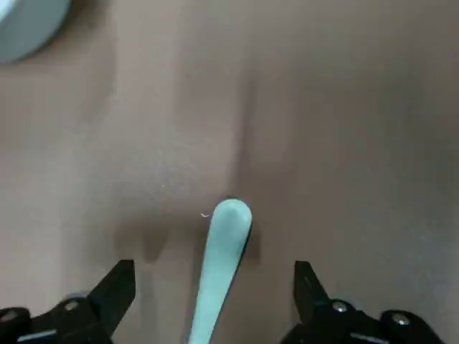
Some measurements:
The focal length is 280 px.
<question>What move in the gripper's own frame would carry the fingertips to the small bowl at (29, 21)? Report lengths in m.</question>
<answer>The move is 0.078 m to the left, 0.121 m up and 0.023 m back.</answer>
